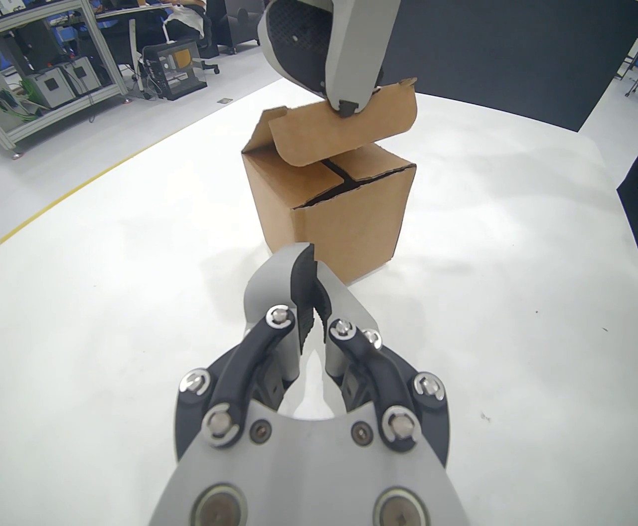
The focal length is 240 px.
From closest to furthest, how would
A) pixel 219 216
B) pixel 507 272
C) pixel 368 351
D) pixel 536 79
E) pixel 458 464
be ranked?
pixel 368 351 → pixel 458 464 → pixel 507 272 → pixel 219 216 → pixel 536 79

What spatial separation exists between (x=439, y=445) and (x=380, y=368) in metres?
0.025

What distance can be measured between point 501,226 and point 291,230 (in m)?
0.224

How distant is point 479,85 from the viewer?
47.8 centimetres

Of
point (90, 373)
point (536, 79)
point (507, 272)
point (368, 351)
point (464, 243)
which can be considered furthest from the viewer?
point (536, 79)

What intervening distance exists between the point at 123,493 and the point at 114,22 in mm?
3517

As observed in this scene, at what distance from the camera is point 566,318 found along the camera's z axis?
166 mm

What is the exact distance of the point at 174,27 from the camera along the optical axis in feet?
7.171

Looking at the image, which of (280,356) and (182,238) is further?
(182,238)

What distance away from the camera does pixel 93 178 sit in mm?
1449

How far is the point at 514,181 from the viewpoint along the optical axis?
0.884 feet

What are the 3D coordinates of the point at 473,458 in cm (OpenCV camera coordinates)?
(8.9, 10.5, 12.1)

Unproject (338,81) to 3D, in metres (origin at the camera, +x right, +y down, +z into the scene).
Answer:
(0.011, -0.075, 0.094)

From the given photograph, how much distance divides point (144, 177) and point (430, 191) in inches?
13.85

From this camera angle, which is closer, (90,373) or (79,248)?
(90,373)

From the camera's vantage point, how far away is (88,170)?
4.965 ft

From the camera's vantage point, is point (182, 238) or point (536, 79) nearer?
point (182, 238)

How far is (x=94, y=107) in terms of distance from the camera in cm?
226.5

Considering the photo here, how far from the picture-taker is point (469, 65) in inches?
18.55

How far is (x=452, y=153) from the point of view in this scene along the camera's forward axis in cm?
30.7

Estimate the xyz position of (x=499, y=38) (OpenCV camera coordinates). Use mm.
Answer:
(356, -431, 398)

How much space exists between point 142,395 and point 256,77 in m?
3.368

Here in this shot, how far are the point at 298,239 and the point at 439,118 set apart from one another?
39.4 centimetres
